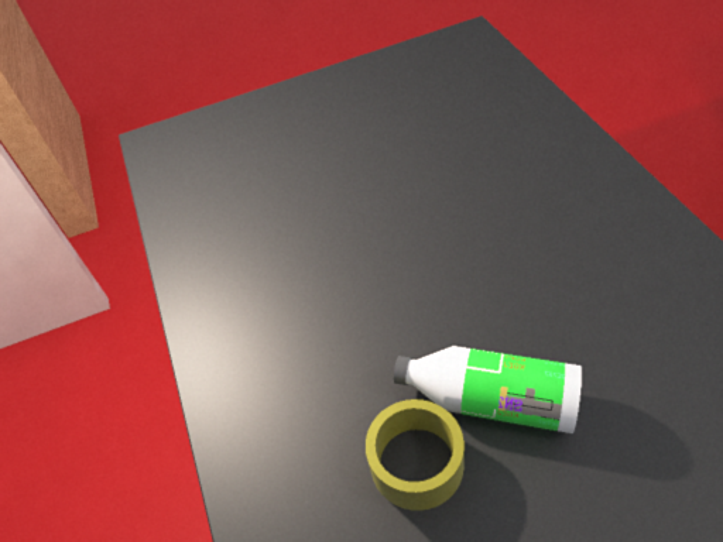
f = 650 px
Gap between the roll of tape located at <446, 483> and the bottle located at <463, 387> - 0.7cm
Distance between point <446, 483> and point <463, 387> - 9.5cm
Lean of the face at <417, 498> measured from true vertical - 1 degree
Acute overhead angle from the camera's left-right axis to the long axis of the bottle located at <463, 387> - 15 degrees
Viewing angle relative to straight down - 40 degrees
